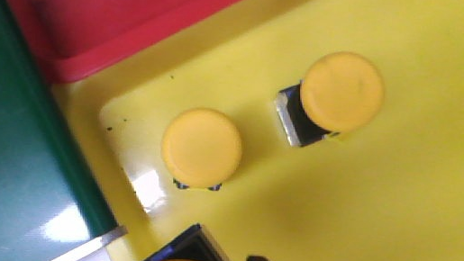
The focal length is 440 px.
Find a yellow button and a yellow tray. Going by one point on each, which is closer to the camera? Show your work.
Yellow button: at (342, 85), depth: about 20.7 cm
Yellow tray: at (357, 213), depth: about 27.3 cm
Comparison: 20.7 < 27.3
Closer to the camera: yellow button
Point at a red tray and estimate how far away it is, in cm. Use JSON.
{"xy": [82, 22], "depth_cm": 28.3}
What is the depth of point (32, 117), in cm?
21.8
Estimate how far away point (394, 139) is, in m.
0.275
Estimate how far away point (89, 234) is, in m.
0.213
